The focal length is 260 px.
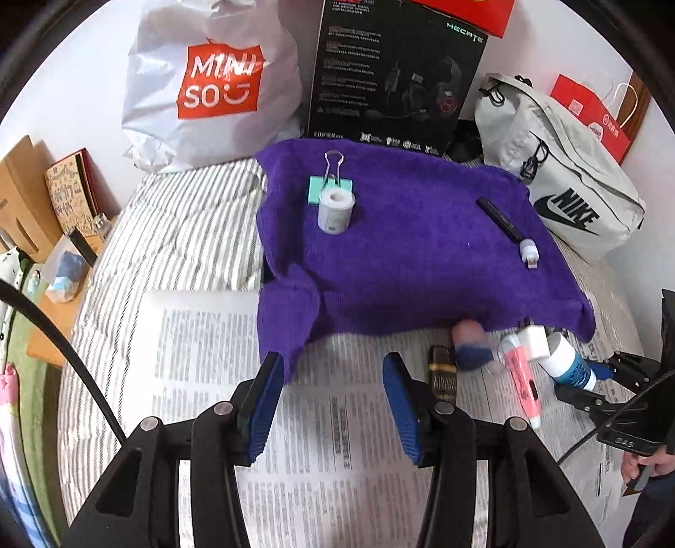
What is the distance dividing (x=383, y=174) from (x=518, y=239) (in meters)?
0.18

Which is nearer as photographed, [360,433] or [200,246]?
[360,433]

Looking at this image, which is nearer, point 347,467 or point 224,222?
point 347,467

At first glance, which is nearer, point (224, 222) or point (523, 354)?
point (523, 354)

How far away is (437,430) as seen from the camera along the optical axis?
68mm

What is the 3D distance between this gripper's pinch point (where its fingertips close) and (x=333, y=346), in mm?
46

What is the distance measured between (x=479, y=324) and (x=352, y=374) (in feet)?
0.35

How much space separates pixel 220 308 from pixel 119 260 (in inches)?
5.31

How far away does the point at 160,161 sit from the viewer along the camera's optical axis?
23.8 centimetres

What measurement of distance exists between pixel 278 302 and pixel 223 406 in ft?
0.26

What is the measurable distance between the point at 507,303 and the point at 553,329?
3.15 inches

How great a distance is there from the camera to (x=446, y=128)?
0.965ft

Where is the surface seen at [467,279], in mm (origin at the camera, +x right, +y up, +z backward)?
(124, 13, -218)

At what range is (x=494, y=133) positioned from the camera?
288mm

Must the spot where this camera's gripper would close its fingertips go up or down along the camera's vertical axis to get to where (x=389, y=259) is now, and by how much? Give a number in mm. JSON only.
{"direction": "up", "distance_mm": 63}

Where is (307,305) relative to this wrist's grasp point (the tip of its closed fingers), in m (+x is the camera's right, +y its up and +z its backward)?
(-0.014, 0.028, -0.014)

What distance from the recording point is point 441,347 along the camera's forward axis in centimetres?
17.6

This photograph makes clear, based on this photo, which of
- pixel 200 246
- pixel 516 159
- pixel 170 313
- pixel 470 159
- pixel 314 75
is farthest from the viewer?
pixel 470 159

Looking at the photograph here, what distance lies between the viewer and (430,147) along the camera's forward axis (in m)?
0.33

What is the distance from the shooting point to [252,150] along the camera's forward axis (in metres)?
0.27

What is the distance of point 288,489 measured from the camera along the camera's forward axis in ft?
0.40

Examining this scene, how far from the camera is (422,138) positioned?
31.2 cm

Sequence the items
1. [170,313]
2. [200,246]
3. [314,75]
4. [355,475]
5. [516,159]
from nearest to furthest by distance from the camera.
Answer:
[355,475]
[170,313]
[200,246]
[314,75]
[516,159]

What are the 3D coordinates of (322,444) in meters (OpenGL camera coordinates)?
(-0.007, -0.093, -0.140)

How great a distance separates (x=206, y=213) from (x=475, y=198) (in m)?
0.33

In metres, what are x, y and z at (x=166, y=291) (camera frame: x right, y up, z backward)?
(-0.133, 0.001, -0.176)

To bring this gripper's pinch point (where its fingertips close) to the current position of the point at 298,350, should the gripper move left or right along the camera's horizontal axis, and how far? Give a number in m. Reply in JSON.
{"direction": "left", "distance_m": 0.019}
